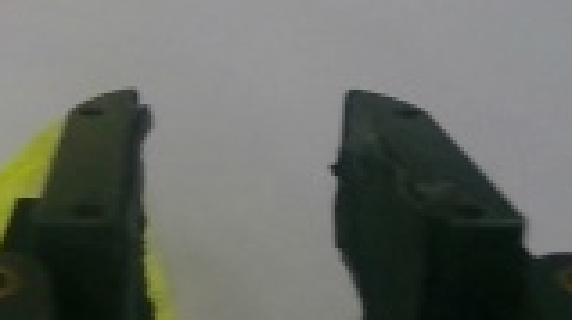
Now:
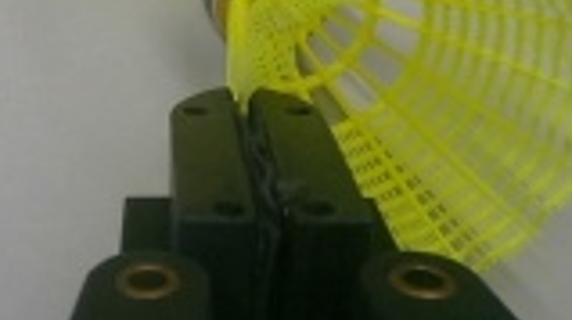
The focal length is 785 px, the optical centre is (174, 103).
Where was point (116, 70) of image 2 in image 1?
out of view
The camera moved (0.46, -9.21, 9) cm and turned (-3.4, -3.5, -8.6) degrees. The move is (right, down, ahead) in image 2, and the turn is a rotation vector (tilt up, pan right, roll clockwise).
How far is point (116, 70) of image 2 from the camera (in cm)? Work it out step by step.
In image 1: out of view, so can't triangulate
Depth by eye: about 16.4 cm
